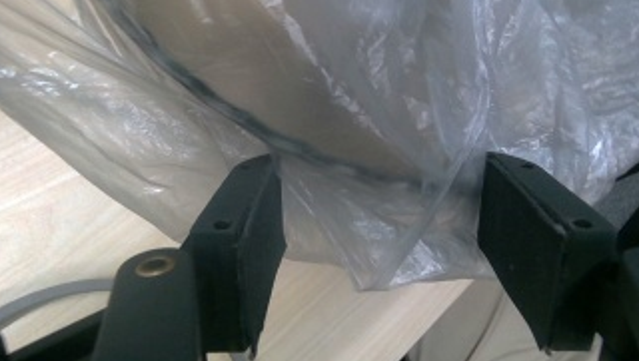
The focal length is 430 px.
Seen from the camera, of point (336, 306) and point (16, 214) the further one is point (336, 306).
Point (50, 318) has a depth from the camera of 29.3 centimetres.
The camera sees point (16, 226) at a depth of 29.5 centimetres.
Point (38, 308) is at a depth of 29.1 centimetres.
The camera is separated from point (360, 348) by 35.0 centimetres.
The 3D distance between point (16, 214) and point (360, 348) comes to 26.4 centimetres.
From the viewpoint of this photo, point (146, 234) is 31.8 centimetres away.
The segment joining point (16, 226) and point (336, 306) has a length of 23.1 centimetres.
